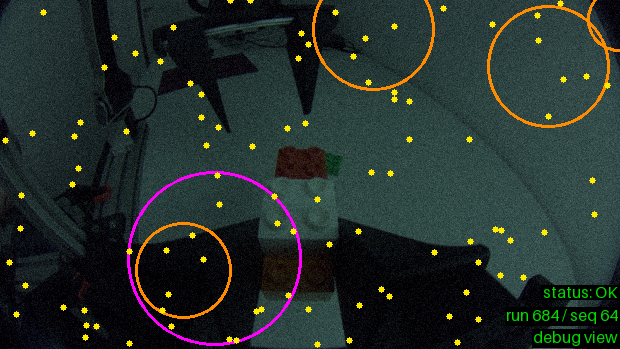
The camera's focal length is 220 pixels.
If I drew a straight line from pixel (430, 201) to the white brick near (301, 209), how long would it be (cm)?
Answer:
The distance is about 34.4 cm.
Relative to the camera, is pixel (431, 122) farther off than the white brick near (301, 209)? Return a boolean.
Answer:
true
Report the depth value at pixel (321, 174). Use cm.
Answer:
The camera is 13.4 cm from pixel (321, 174).
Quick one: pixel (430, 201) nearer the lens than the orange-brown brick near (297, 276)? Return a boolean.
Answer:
false
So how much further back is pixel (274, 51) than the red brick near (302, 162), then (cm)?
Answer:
It's 72.5 cm farther away.
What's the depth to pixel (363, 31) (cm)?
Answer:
About 87.2 cm.
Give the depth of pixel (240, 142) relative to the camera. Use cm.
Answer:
Depth: 42.3 cm.
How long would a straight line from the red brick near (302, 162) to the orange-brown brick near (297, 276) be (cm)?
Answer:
Close to 7.5 cm.
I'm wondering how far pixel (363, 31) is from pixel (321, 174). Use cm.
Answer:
My estimate is 100.4 cm.
